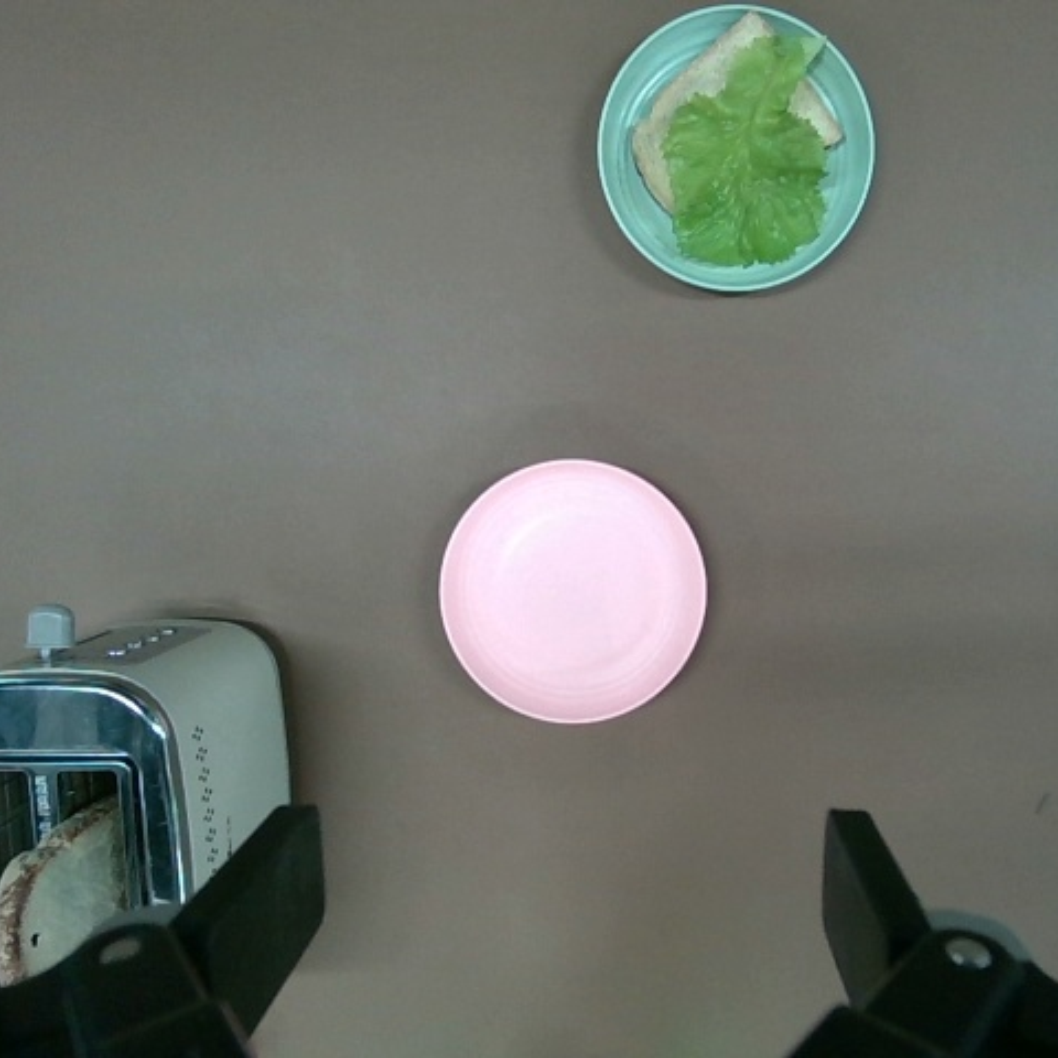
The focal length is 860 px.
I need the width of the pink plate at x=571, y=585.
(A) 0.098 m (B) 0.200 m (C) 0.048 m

(B) 0.200 m

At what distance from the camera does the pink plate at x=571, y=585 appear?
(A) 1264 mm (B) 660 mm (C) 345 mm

(B) 660 mm

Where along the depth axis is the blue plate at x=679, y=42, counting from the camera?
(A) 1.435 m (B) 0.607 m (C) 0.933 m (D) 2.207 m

(B) 0.607 m

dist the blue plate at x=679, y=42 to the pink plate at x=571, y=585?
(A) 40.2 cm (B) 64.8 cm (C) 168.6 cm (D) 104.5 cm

(A) 40.2 cm

